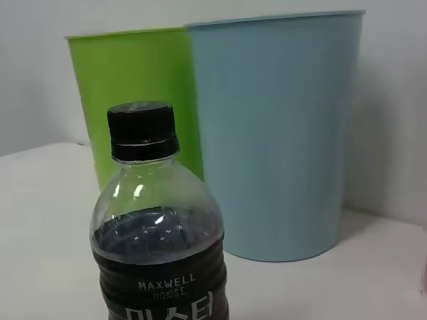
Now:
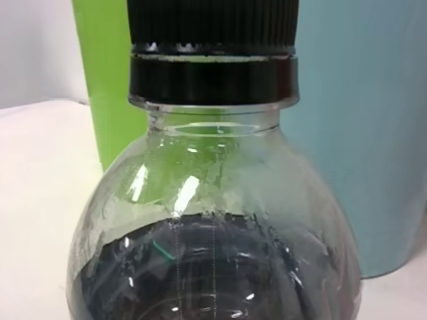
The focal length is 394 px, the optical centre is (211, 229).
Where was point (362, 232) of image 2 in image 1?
[293, 224]
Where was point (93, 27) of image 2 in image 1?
[92, 90]
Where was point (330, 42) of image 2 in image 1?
[251, 98]
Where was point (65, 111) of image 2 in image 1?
[65, 152]
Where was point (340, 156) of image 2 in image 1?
[269, 171]
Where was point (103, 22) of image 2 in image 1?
[99, 87]
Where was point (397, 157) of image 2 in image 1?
[308, 169]
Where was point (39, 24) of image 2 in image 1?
[39, 80]
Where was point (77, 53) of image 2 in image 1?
[73, 102]
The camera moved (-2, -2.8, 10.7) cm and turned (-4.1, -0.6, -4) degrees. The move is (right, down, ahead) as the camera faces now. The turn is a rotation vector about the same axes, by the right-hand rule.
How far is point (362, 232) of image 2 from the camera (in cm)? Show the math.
Same point in image 1: (293, 224)
Lens distortion: small
Corrected for the turn = (293, 224) rotated by (4.1, 0.6, 4) degrees = (299, 202)
Parallax in x = 299 - 362 = -63 px
Pixels from centre = 299 - 211 = 88 px
Depth = (focal length * move right - pixels from centre * move ahead) / parallax = (394 * (-2) - 88 * 10.7) / (-63) = (-788 - 941.6) / (-63) = -1729.6 / (-63) = 27.5 cm
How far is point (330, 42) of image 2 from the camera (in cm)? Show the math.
Same point in image 1: (251, 98)
Lens distortion: small
Corrected for the turn = (251, 98) rotated by (4.1, 0.6, 4) degrees = (267, 69)
Parallax in x = 267 - 330 = -63 px
Pixels from centre = 267 - 211 = 56 px
Depth = (focal length * move right - pixels from centre * move ahead) / parallax = (394 * (-2) - 56 * 10.7) / (-63) = (-788 - 599.2) / (-63) = -1387.2 / (-63) = 22.0 cm
